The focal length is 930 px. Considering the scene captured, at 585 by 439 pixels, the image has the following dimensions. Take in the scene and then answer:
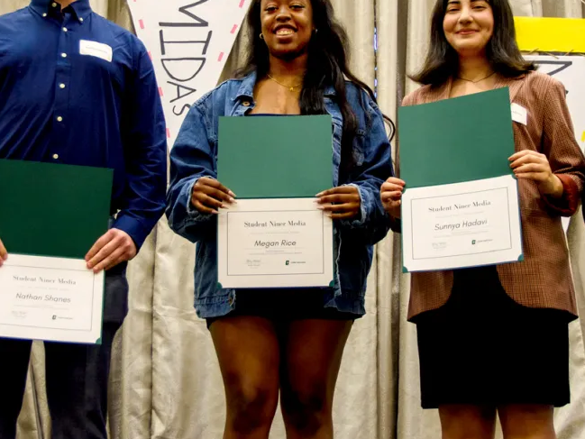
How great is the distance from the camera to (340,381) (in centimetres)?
304

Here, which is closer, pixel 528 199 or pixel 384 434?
pixel 528 199

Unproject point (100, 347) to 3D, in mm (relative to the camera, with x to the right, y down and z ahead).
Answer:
(-389, 259, 1891)

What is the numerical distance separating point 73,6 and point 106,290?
67 centimetres

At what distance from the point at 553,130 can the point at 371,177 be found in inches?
15.8

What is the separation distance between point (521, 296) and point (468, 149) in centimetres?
31

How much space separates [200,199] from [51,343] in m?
0.42

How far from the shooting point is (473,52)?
6.90ft

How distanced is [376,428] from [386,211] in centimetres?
127

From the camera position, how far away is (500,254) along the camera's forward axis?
1.78 meters

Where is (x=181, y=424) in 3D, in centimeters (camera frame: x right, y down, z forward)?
(-35, 65, 298)

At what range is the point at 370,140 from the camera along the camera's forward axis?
83.2 inches

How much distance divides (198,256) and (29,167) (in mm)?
439

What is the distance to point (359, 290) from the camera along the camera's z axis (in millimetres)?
1996

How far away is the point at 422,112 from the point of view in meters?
1.91

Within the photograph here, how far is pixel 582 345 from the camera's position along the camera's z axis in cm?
306

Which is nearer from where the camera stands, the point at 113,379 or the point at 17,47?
the point at 17,47

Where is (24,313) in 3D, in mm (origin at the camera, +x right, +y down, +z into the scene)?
(-511, 179, 1777)

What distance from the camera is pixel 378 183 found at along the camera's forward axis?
2040mm

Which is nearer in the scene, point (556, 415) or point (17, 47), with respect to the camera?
point (17, 47)

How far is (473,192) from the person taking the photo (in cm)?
184
